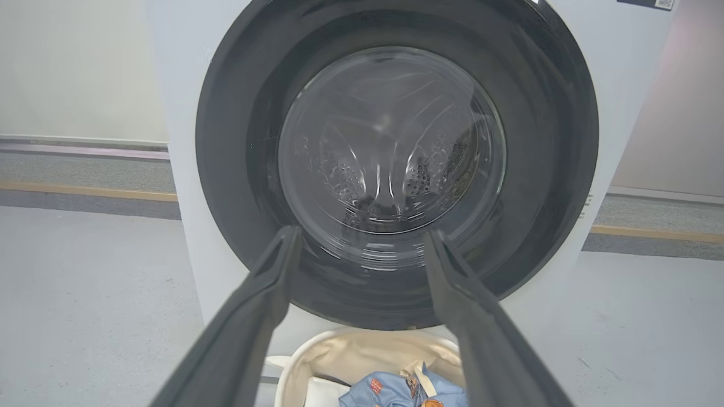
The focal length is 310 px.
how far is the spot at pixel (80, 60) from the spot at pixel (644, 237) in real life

About 91.1 inches, straight-line.

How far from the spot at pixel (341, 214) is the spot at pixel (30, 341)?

Straight line: 33.2 inches.

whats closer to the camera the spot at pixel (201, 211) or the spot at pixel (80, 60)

The spot at pixel (201, 211) is the nearer one.

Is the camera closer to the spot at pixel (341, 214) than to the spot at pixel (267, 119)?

no

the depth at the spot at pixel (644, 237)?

The depth is 44.0 inches.

